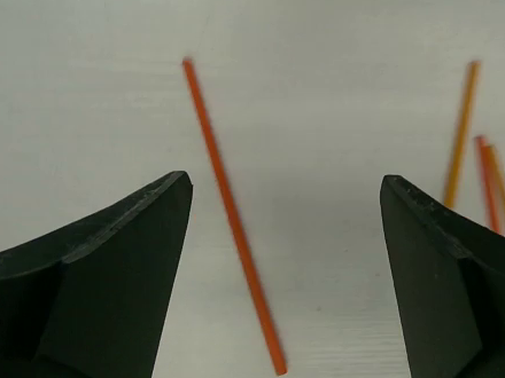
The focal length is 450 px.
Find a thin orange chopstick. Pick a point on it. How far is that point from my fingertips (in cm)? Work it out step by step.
Where the fingertips would meet: pixel (285, 182), depth ≈ 14.9 cm
Thin orange chopstick: pixel (233, 217), depth ≈ 24.9 cm
Ahead = object depth − fingertip depth = 24.9 − 14.9 = 10.0 cm
Right of the fingertips ≈ -3.2 cm
Down from the fingertips ≈ 3.0 cm
Straight-line distance = √(ahead² + right² + down²) = √(10.0² + (-3.2)² + 3.0²) = 10.9 cm
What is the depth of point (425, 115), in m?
0.25
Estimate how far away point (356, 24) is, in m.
0.24
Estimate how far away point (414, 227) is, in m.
0.11
